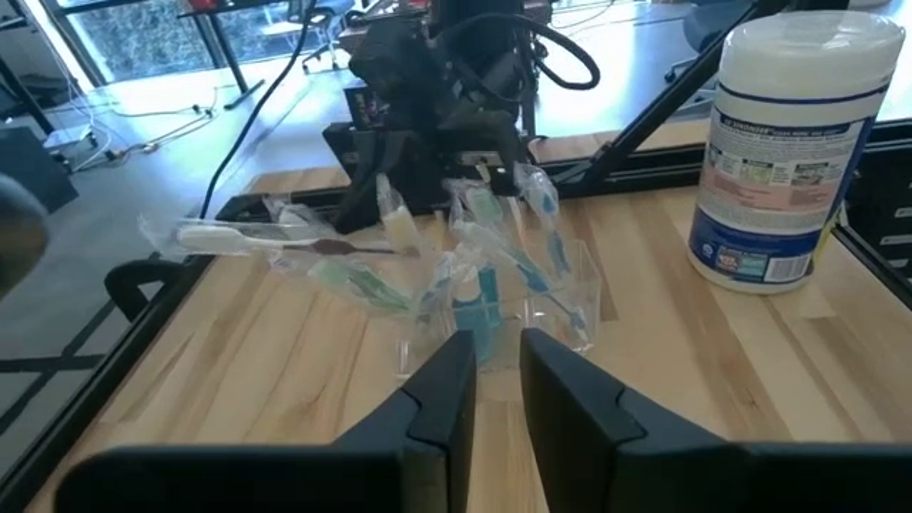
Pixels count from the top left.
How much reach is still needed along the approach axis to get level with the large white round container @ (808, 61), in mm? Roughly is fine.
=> 229 millimetres
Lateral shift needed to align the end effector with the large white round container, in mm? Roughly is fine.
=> 217 millimetres right
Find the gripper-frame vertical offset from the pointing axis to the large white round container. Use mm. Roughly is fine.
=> 76 millimetres up
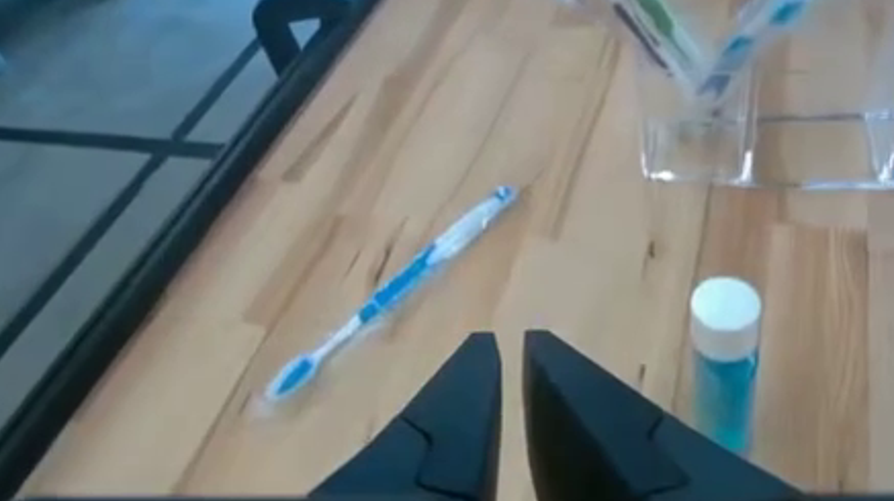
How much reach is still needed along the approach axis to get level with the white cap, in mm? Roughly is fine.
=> 110 millimetres
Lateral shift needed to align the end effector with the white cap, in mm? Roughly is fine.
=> 83 millimetres right
